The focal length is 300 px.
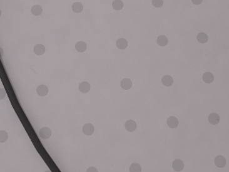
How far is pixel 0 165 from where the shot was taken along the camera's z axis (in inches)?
7.78

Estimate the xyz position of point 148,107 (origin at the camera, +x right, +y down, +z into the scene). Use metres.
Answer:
(0.024, 0.016, 0.221)

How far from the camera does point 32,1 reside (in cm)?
22.5

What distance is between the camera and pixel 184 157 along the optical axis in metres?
0.217

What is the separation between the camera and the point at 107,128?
0.213 meters

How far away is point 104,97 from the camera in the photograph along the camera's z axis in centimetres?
21.8

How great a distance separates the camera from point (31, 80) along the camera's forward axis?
8.38 inches

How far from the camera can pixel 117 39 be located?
228 millimetres

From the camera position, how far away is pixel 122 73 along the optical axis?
22.3cm

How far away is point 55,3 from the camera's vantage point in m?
0.227
